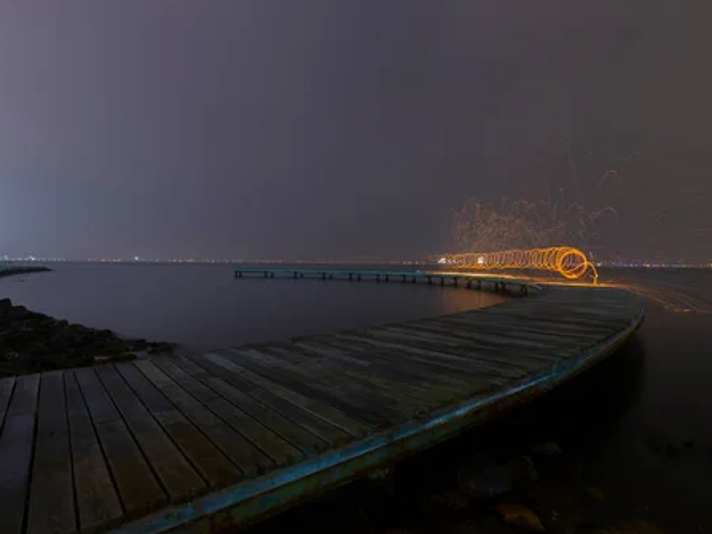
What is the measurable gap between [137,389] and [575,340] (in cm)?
692

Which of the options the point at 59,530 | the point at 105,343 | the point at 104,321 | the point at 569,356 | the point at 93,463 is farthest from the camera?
the point at 104,321

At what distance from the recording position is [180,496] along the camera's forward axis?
270cm

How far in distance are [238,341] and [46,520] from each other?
14.9 m

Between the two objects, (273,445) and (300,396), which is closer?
(273,445)

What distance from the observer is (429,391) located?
447 cm

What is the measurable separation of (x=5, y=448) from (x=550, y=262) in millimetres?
36773

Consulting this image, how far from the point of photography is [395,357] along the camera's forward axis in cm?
601

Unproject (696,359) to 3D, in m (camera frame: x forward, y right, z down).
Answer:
(10.66, 10.34, 2.83)

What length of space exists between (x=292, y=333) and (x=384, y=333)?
11.3m

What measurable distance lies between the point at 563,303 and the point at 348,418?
37.0ft

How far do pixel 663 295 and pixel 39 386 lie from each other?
3904 centimetres

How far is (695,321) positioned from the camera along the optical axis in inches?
685

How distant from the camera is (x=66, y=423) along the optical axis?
3.97 meters

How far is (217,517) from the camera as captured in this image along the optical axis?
279cm

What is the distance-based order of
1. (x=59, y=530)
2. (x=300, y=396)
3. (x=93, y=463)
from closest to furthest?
(x=59, y=530)
(x=93, y=463)
(x=300, y=396)

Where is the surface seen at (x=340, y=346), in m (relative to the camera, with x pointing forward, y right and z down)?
(6.83, -0.22, 1.39)

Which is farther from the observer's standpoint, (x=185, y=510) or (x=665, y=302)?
(x=665, y=302)

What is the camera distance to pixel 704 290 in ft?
125

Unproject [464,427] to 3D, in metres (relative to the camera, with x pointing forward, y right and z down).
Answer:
(4.23, 1.23, 1.79)

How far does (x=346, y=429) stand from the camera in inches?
140

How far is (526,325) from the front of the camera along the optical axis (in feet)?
27.8

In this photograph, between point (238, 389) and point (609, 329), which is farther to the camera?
point (609, 329)
